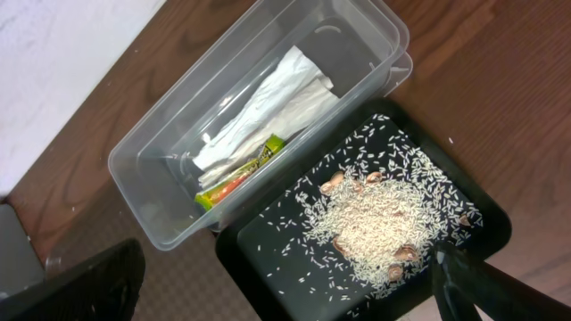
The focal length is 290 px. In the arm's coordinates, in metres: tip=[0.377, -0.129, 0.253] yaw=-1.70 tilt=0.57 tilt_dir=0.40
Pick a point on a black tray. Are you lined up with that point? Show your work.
Black tray: at (300, 304)
Going straight down, the gripper lands at: (351, 201)
Gap right in the picture ≈ -0.063 m
Gap up in the picture ≈ -0.128 m
Picture right, in the arm's axes = (cos(yaw), sin(yaw)) = (cos(-1.70), sin(-1.70)) = (-0.129, -0.992)
Picture up, in the arm's axes = (-sin(yaw), cos(yaw)) = (0.992, -0.129)
Move = gap right × picture right + gap up × picture up = -0.063 × (-0.129, -0.992) + (-0.128) × (0.992, -0.129) = (-0.119, 0.079) m
New position = tip + move = (0.377, -0.129) + (-0.119, 0.079) = (0.258, -0.050) m
Distance to move = √((-0.119)² + 0.079²) = 0.143 m
Lined up (within 0.02 m)? 0.143 ≥ 0.02, so no
